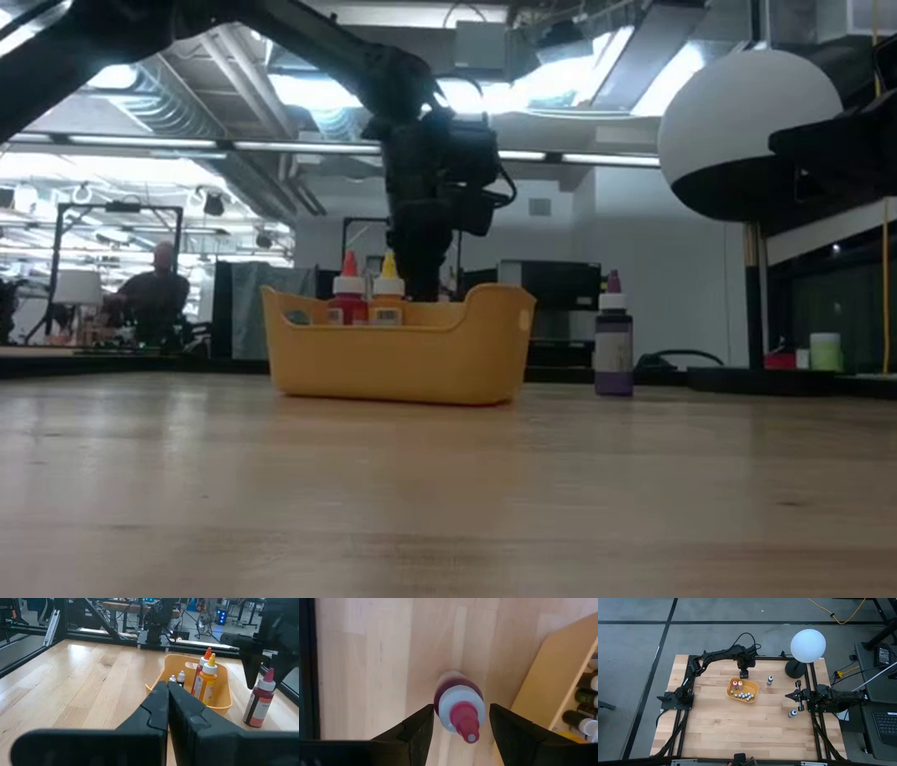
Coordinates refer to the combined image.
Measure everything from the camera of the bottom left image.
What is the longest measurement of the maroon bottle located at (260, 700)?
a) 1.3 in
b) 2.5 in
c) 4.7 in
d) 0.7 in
c

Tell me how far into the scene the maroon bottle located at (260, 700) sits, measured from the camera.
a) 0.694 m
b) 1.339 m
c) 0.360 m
c

